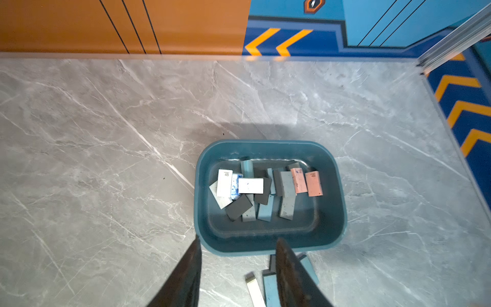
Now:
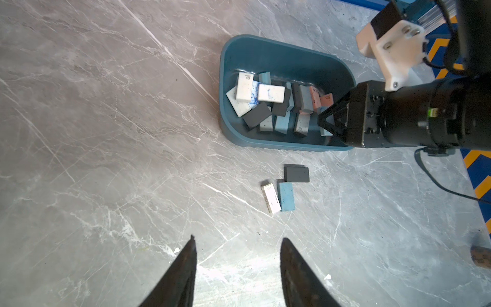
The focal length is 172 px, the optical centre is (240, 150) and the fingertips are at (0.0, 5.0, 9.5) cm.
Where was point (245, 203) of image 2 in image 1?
[230, 301]
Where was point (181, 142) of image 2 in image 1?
[168, 241]
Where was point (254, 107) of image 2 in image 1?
[236, 197]
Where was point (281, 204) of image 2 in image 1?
[266, 301]
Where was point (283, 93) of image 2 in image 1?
[262, 185]
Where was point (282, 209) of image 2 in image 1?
[267, 306]
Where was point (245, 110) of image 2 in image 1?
[226, 202]
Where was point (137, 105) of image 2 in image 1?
[129, 210]
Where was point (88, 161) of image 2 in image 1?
[86, 272]
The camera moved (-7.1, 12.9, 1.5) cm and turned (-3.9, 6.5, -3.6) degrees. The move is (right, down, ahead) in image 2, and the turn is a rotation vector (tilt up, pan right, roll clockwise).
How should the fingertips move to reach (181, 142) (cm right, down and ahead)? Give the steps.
Same point in image 1: (168, 241)
Lens distortion: small, but non-square pixels can throw off triangulation
Depth ≈ 26.9 cm
Right of the camera = (x − centre x) × depth ÷ focal length = (181 − 240) × 26.9 ÷ 172 = -9.2 cm
Down from the camera = (y − centre y) × depth ÷ focal length = (142 − 150) × 26.9 ÷ 172 = -1.3 cm
From the fingertips = (right, down, depth) − fingertips = (-9.2, -1.3, 26.9) − (0.0, 5.0, 9.5) = (-9.2, -6.3, 17.4) cm
Between the fingers? no
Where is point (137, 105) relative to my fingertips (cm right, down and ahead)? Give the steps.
Same point in image 1: (129, 210)
Lens distortion: small, but non-square pixels can throw off triangulation
Depth ≈ 26.4 cm
Right of the camera ≈ -15.7 cm
Down from the camera ≈ -6.5 cm
From the fingertips = (right, down, depth) − fingertips = (-15.7, -6.5, 26.4) − (0.0, 5.0, 9.5) = (-15.7, -11.5, 16.9) cm
Between the fingers? no
